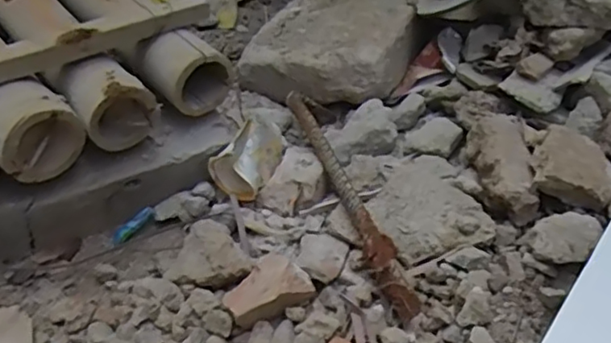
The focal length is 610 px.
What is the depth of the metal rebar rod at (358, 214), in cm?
62.4
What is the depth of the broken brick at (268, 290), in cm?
56.0
